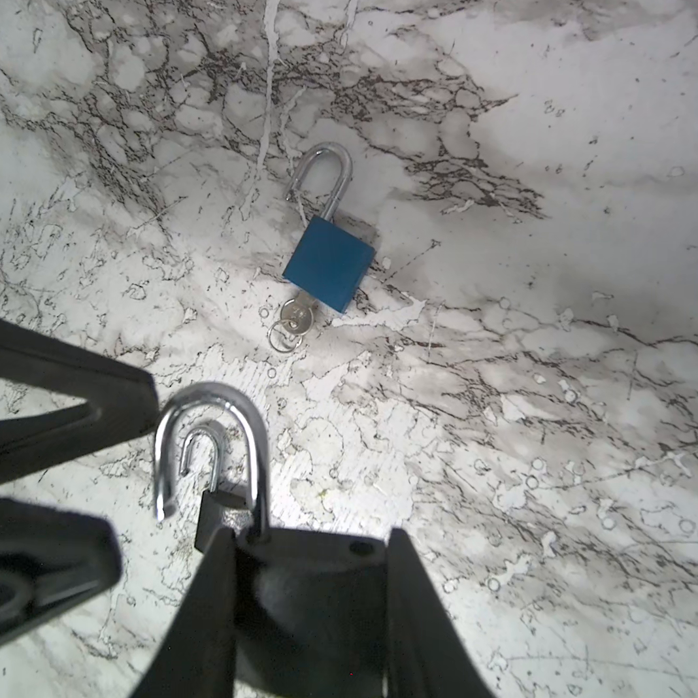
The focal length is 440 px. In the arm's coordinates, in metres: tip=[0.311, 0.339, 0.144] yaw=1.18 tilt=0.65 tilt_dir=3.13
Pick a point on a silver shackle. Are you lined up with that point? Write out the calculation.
Silver shackle: pixel (257, 472)
Spot straight below the gripper: (316, 555)
Offset right in the picture: about -0.016 m
Offset up in the picture: about 0.014 m
Picture right, in the arm's axes = (cos(yaw), sin(yaw)) = (cos(1.18), sin(1.18)) = (0.381, 0.925)
Picture up, in the arm's axes = (-sin(yaw), cos(yaw)) = (-0.925, 0.381)
Move = offset right * picture right + offset up * picture up = -0.016 * (0.381, 0.925) + 0.014 * (-0.925, 0.381) = (-0.019, -0.009) m
Goal = tip + move = (0.311, 0.339) + (-0.019, -0.009) = (0.292, 0.330) m
Distance to move = sqrt((-0.019)^2 + (-0.009)^2) = 0.021 m
Lined up (within 0.02 m)? 0.021 >= 0.02, so no
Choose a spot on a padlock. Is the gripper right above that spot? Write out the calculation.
Padlock: pixel (332, 259)
Spot straight below the gripper: (316, 555)
Offset right in the picture: about -0.023 m (measured parallel to the ground, though from here the point appears right of the landing spot)
Offset up in the picture: about 0.087 m
Picture right, in the arm's axes = (cos(yaw), sin(yaw)) = (cos(1.18), sin(1.18)) = (0.381, 0.925)
Picture up, in the arm's axes = (-sin(yaw), cos(yaw)) = (-0.925, 0.381)
Move = offset right * picture right + offset up * picture up = -0.023 * (0.381, 0.925) + 0.087 * (-0.925, 0.381) = (-0.089, 0.012) m
Goal = tip + move = (0.311, 0.339) + (-0.089, 0.012) = (0.222, 0.351) m
Distance to move = sqrt((-0.089)^2 + 0.012^2) = 0.090 m
Lined up (within 0.02 m)? 0.090 >= 0.02, so no
